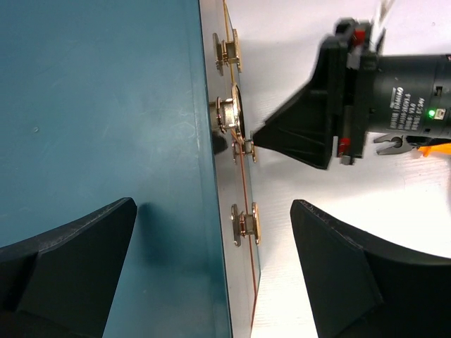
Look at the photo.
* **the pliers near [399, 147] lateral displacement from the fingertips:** right by 8.8 in
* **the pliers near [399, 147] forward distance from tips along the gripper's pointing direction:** 6.2 in
